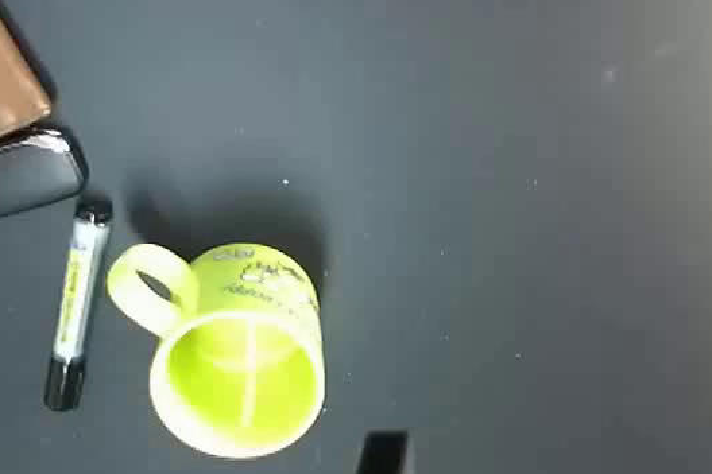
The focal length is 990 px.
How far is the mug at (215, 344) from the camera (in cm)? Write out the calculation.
Physical size ~ 11.7 cm
Edges: (215, 247), (215, 455)
Size in the image = 455 - 247 = 208 px
Distance = focal length * physical size / size in the image = 990 * 11.7 / 208 = 55.7 cm
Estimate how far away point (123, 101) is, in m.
0.522
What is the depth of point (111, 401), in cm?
60.2
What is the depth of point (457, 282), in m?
0.609
